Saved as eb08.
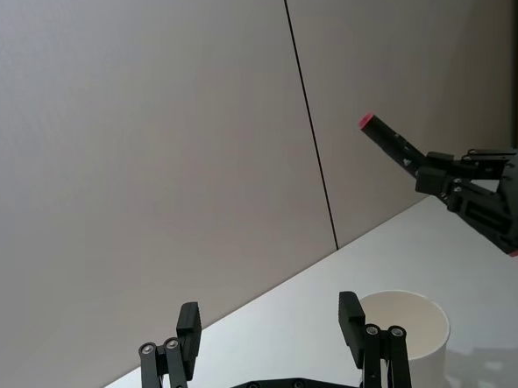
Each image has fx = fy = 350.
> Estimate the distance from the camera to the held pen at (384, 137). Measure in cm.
25.8 cm
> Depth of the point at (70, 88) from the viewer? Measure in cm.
38.8 cm
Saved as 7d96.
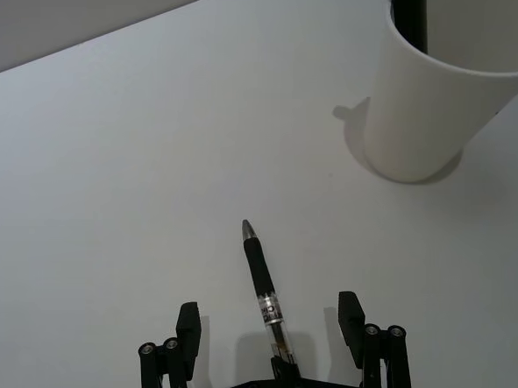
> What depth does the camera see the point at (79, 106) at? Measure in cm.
30.5 cm
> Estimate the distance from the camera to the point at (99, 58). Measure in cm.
33.8 cm
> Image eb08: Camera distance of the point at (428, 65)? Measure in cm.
66.1 cm
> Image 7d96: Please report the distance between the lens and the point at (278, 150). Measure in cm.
28.3 cm
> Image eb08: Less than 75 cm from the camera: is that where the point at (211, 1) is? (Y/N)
Y
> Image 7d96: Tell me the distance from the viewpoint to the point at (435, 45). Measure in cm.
22.3 cm
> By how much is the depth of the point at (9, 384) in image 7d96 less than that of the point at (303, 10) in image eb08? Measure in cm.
31.9 cm
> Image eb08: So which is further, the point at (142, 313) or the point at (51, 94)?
the point at (142, 313)
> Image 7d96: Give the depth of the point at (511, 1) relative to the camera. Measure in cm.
18.6 cm
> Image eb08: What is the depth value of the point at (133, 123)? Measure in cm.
42.7 cm
